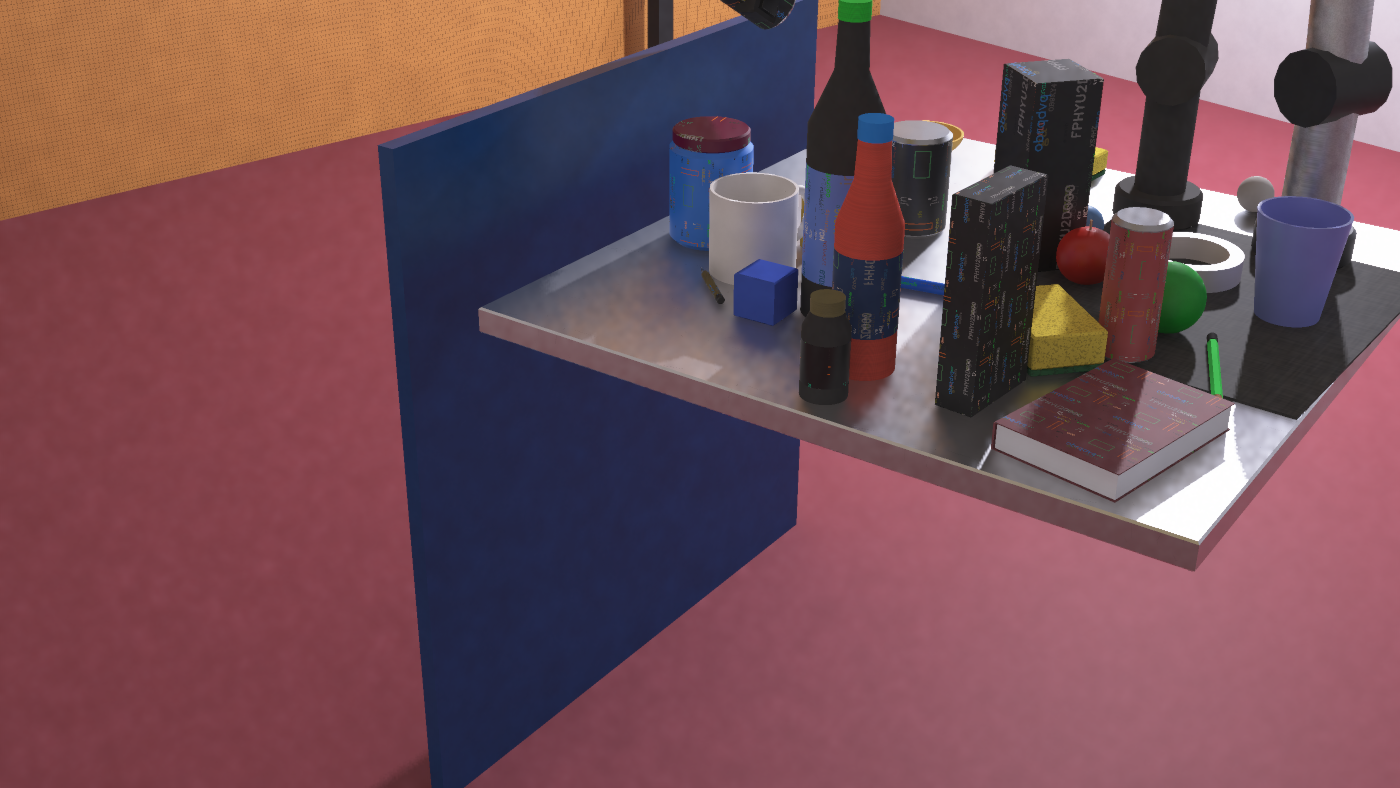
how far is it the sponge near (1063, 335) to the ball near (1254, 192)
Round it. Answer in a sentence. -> The 3D distance between the sponge near (1063, 335) and the ball near (1254, 192) comes to 0.5 m.
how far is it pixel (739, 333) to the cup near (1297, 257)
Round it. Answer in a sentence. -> The 3D distance between pixel (739, 333) and the cup near (1297, 257) comes to 0.5 m.
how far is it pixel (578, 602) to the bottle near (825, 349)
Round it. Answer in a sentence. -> The 3D distance between pixel (578, 602) and the bottle near (825, 349) comes to 0.8 m.
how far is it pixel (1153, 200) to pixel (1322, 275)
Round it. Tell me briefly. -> The 3D distance between pixel (1153, 200) and pixel (1322, 275) comes to 0.3 m.
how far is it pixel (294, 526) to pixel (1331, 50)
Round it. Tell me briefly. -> The 3D distance between pixel (294, 526) and pixel (1331, 50) comes to 1.6 m.
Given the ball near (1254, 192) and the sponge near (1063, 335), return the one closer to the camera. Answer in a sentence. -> Looking at the ball near (1254, 192) and the sponge near (1063, 335), what sits nearer the lens is the sponge.
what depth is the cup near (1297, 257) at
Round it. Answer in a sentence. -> From the lens, the cup near (1297, 257) is about 1.5 m away.
